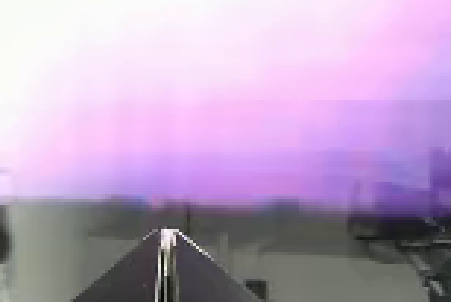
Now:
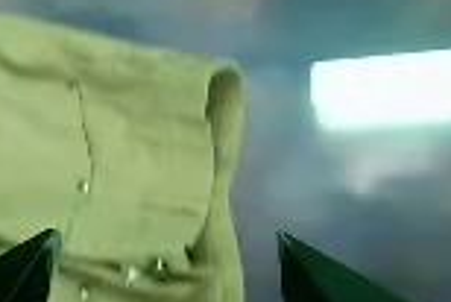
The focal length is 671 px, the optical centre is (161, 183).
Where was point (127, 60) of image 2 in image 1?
out of view
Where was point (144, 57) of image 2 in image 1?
out of view
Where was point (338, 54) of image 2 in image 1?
out of view
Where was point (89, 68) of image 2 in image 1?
out of view
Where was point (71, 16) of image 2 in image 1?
out of view
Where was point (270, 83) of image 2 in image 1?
out of view
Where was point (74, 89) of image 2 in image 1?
out of view
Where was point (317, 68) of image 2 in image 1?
out of view
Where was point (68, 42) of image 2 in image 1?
out of view
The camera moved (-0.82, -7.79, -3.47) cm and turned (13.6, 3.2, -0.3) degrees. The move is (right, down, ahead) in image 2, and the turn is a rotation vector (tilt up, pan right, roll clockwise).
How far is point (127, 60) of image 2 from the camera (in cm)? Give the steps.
In image 1: out of view, so can't triangulate
Depth by eye ≈ 52.6 cm
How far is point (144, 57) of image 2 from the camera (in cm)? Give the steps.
In image 1: out of view, so can't triangulate
Depth by eye ≈ 52.2 cm
